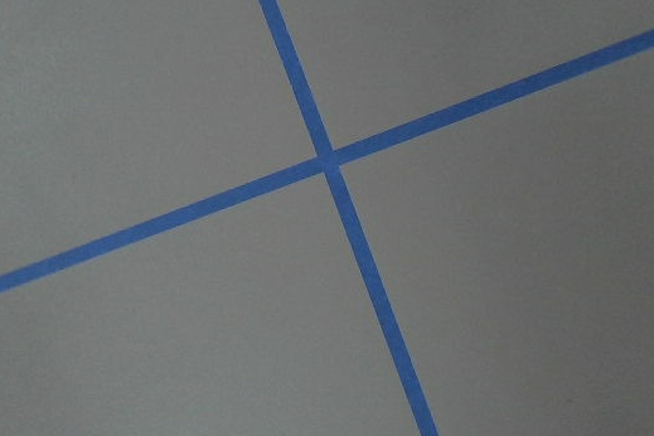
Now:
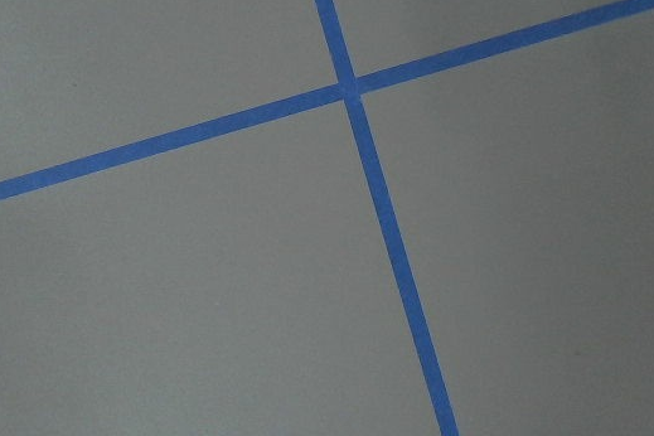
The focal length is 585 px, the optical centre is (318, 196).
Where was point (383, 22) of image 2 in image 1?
[355, 95]
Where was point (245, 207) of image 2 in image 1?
[237, 280]
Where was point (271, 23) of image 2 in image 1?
[250, 105]
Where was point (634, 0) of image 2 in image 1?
[597, 54]
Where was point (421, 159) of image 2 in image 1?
[401, 223]
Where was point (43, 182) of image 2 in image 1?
[51, 269]
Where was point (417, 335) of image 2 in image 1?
[411, 393]
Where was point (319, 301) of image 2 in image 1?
[314, 365]
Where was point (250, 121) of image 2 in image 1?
[236, 199]
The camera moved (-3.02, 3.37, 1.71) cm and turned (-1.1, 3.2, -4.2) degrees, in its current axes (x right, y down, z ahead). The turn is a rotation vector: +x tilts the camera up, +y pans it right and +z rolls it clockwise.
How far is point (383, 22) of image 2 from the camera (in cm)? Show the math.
Same point in image 1: (355, 95)
Lens distortion: small
Without the rotation = (355, 95) rotated by (1.1, -3.2, 4.2) degrees = (330, 85)
Shift in y = 85 - 22 = 63 px
Pixels from centre = 85 - 196 = -111 px
Depth = (focal length * move down - pixels from centre * move ahead) / shift = (585 * 3.37 - (-111) * 1.71) / 63 = (1971.45 - (-189.81)) / 63 = 2161.26 / 63 = 34.3 cm
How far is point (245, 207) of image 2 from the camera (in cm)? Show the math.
Same point in image 1: (237, 280)
Lens distortion: small
Without the rotation = (237, 280) rotated by (1.1, -3.2, 4.2) degrees = (198, 262)
Shift in y = 262 - 207 = 55 px
Pixels from centre = 262 - 196 = 66 px
Depth = (focal length * move down - pixels from centre * move ahead) / shift = (585 * 3.37 - 66 * 1.71) / 55 = (1971.45 - 112.86) / 55 = 1858.59 / 55 = 33.8 cm
